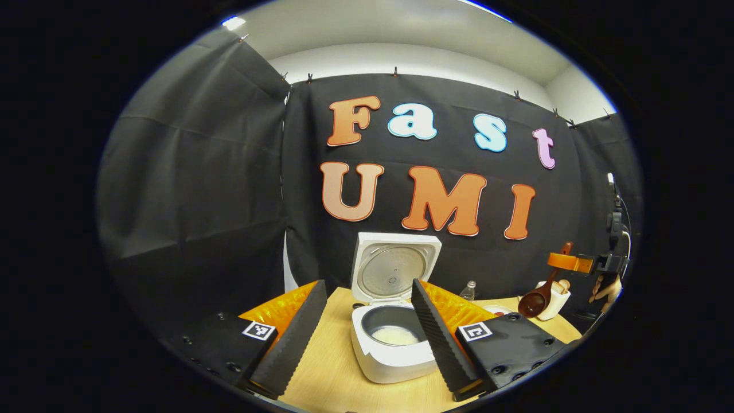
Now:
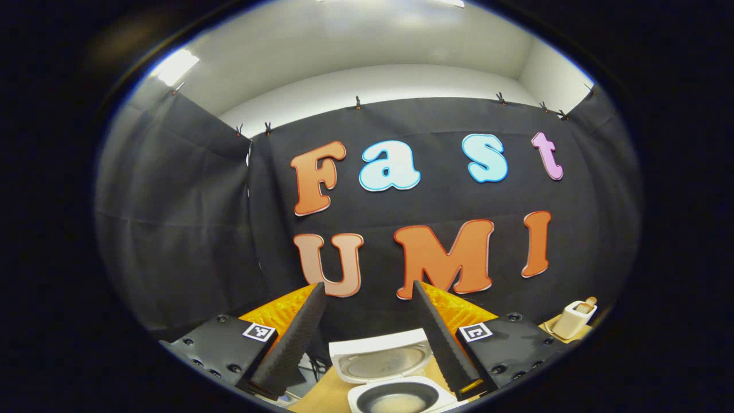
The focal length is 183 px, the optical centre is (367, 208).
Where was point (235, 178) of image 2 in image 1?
[276, 112]
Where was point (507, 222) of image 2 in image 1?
[497, 183]
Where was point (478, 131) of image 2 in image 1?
[489, 113]
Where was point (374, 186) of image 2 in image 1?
[399, 133]
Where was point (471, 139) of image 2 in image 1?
[481, 117]
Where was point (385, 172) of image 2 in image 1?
[410, 124]
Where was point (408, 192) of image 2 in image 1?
[424, 142]
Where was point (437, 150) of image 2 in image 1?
[454, 118]
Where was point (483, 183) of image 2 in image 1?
[484, 150]
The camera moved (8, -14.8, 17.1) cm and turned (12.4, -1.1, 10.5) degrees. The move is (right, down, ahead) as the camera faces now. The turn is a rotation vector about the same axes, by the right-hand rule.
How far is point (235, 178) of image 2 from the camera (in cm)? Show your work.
Same point in image 1: (276, 112)
Lens distortion: too large to triangulate
Estimated depth ≈ 73.3 cm
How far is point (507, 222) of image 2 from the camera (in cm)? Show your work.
Same point in image 1: (497, 183)
Lens distortion: too large to triangulate
Estimated depth ≈ 53.1 cm
